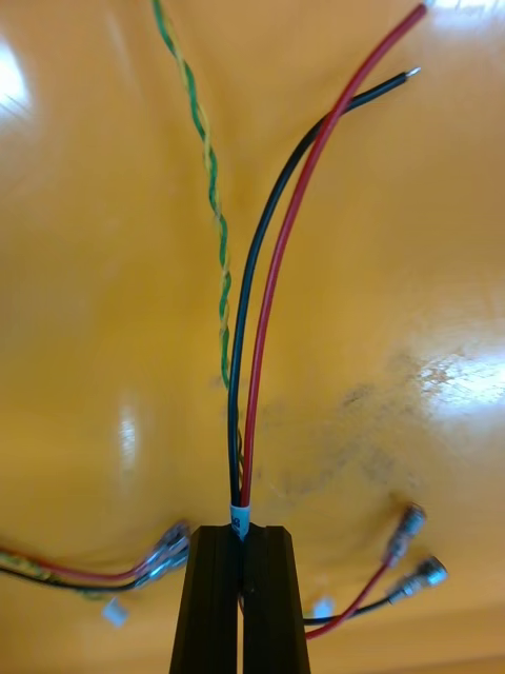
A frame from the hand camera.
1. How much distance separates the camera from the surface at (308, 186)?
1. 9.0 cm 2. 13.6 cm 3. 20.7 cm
1
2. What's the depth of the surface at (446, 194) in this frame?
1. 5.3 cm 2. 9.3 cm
2
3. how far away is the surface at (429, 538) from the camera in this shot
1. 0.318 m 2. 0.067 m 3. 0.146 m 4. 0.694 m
3
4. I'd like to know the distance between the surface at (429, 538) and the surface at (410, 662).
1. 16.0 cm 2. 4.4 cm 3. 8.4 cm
3
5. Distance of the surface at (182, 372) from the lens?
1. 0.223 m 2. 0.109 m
2
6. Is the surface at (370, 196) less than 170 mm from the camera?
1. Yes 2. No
1
